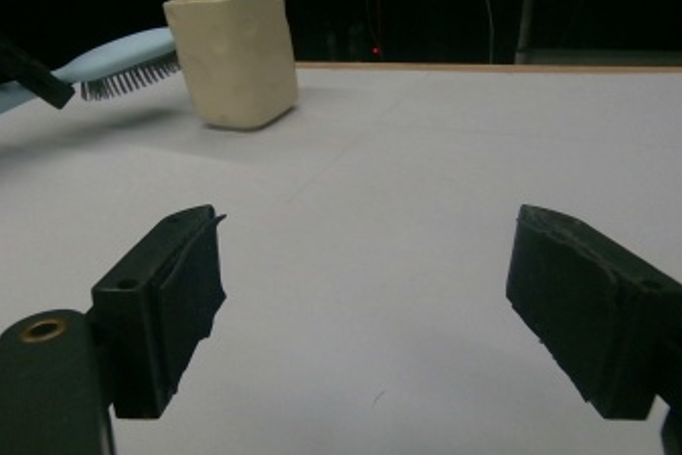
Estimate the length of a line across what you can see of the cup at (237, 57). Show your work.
Actual size: about 9.3 cm
Endpoints: (182, 67), (290, 48)
Size in pixels = sqrt((290 - 182)^2 + (67 - 48)^2) = 110 px
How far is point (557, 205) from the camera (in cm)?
23.9
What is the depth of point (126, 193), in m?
0.32
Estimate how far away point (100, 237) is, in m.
0.27
